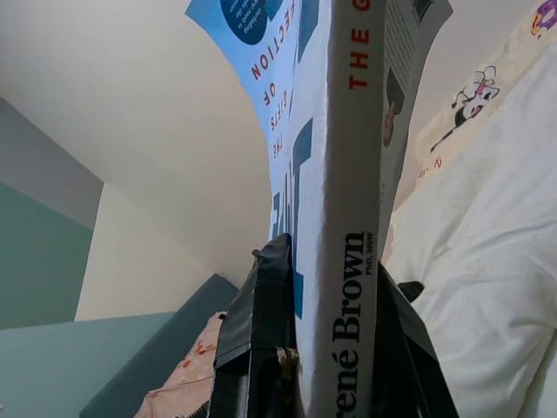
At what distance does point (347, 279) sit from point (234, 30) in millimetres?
153

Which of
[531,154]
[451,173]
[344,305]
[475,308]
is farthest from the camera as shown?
[451,173]

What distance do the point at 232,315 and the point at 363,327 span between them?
27 mm

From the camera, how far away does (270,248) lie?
0.285 feet

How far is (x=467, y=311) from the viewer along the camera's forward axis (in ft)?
1.109

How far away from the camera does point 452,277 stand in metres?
0.402

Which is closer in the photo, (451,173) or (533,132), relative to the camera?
(533,132)

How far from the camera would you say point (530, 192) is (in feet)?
1.231

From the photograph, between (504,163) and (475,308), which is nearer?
(475,308)

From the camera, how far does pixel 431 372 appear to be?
67 mm

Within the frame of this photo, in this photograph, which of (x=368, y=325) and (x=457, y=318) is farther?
(x=457, y=318)

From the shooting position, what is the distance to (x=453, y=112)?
87.8 centimetres

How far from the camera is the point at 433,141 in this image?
3.039ft

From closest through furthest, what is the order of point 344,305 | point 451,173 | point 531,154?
point 344,305
point 531,154
point 451,173

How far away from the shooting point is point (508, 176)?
431mm

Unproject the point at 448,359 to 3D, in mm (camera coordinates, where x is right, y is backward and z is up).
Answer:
(155, -319, -142)

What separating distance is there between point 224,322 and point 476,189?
0.507 m

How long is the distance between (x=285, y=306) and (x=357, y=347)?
1.6cm

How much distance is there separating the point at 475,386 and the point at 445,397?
26.9cm

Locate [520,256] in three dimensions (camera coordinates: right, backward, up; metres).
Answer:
(0.221, -0.320, -0.048)

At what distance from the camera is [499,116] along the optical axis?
540mm

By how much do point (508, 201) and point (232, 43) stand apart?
1.208ft

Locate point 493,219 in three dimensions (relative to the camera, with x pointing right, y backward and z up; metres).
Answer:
(0.248, -0.405, -0.018)
